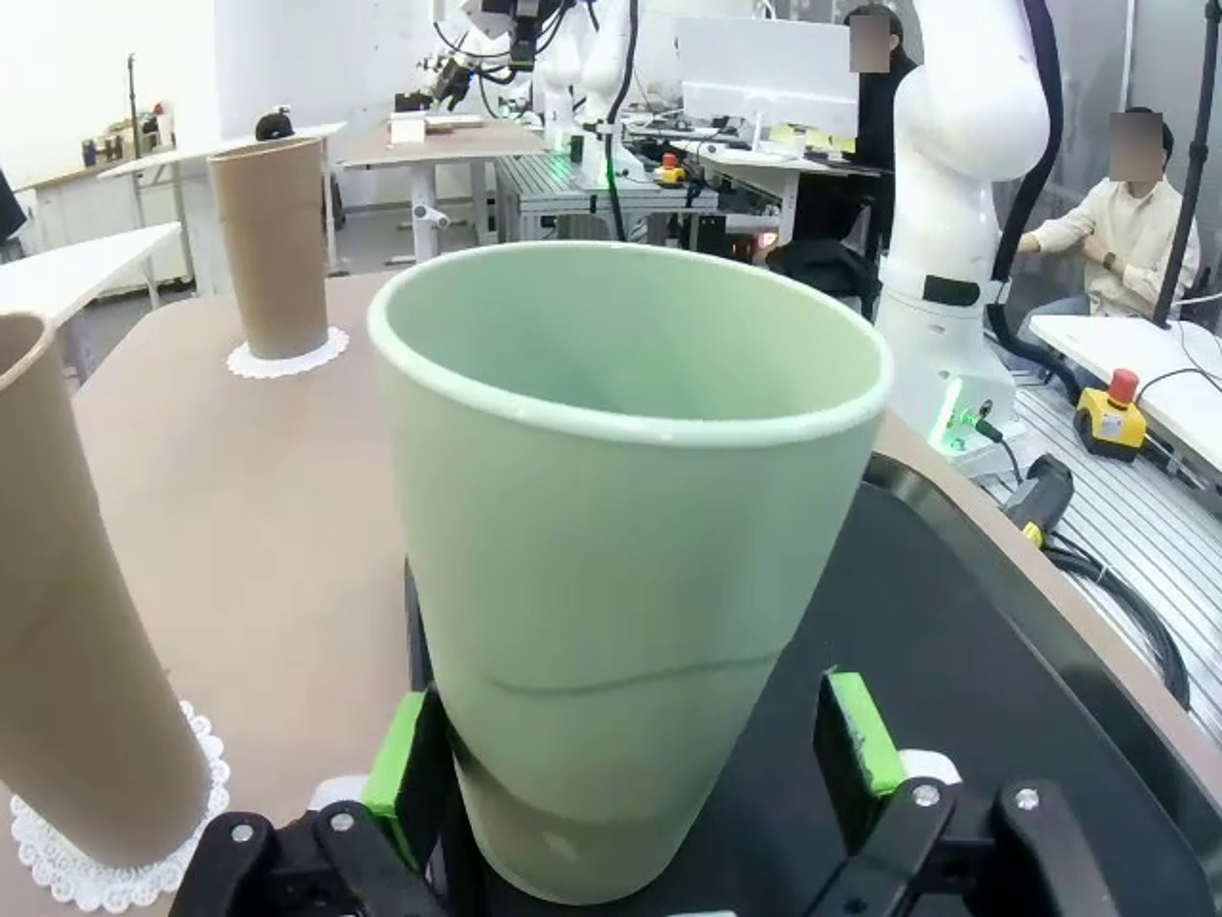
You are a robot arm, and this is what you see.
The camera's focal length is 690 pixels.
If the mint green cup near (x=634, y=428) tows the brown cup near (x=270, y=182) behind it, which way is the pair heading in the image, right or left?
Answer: Right.
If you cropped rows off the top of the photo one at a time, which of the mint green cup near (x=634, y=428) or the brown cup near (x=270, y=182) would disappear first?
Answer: The brown cup.
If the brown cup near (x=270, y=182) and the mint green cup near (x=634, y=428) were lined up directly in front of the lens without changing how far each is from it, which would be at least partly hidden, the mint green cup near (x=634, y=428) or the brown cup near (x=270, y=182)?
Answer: The brown cup.
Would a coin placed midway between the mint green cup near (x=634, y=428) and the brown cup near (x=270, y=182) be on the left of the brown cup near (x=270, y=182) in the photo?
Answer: No.
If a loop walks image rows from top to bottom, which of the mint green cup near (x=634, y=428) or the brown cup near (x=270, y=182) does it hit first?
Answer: The brown cup.
